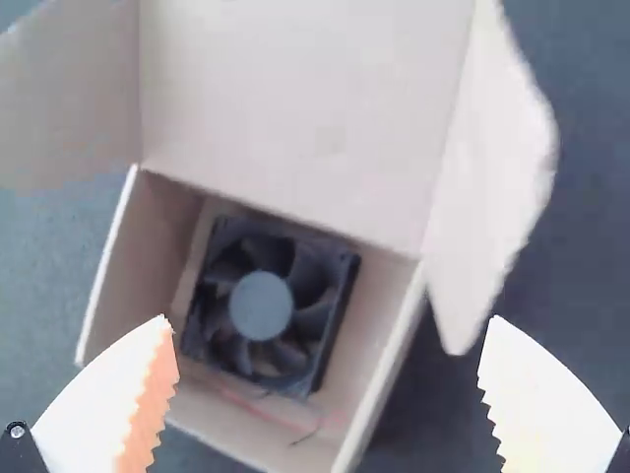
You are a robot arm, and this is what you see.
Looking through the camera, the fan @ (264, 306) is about 13.4 in away.
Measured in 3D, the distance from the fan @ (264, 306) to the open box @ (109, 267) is 4.0 in.
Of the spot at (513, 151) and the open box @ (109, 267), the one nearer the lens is the spot at (513, 151).
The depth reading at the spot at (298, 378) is 13.3 in.
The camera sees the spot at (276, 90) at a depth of 9.1 in.
